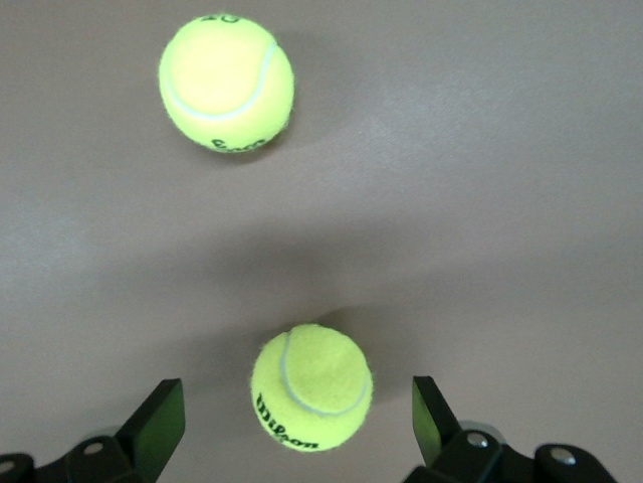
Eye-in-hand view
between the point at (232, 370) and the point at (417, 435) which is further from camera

The point at (232, 370)

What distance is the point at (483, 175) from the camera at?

About 229 millimeters

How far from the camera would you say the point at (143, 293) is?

About 251 millimeters

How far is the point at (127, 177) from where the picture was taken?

About 242 millimeters

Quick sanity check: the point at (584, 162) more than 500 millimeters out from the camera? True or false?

False

